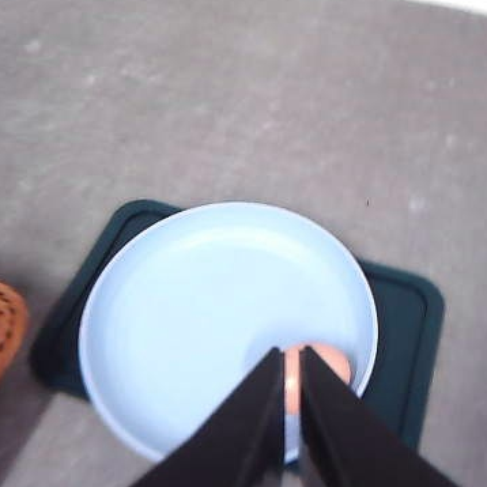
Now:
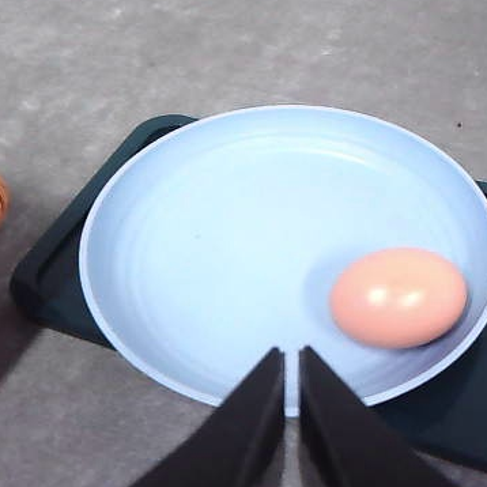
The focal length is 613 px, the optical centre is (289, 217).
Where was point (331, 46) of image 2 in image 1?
[272, 119]
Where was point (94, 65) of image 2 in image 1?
[75, 141]
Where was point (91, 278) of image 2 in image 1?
[90, 362]
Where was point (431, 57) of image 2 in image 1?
[353, 132]
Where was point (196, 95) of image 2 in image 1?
[161, 173]
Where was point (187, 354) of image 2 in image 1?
[158, 416]
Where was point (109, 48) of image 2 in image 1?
[86, 121]
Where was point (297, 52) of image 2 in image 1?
[243, 125]
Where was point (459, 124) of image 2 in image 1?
[367, 202]
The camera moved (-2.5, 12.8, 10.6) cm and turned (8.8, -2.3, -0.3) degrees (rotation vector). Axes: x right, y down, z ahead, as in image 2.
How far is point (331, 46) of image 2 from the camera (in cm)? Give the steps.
Match in image 1: (272, 119)
Lens distortion: small
Without the rotation = (272, 119) rotated by (-8.8, 2.3, 0.3) degrees = (297, 214)
Shift in y = 214 - 46 = 168 px
Pixels from centre = 214 - 217 = -3 px
Depth = (focal length × move down - pixels from centre × move ahead) / shift = (613 × 12.8 - (-3) × 10.6) / 168 = (7846.4 - (-31.8)) / 168 = 7878.2 / 168 = 46.9 cm
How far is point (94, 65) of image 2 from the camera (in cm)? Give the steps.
Match in image 1: (75, 141)
Lens distortion: small
Without the rotation = (75, 141) rotated by (-8.8, 2.3, 0.3) degrees = (104, 235)
Shift in y = 235 - 65 = 170 px
Pixels from centre = 235 - 217 = 18 px
Depth = (focal length × move down - pixels from centre × move ahead) / shift = (613 × 12.8 - 18 × 10.6) / 170 = (7846.4 - 190.8) / 170 = 7655.6 / 170 = 45.0 cm
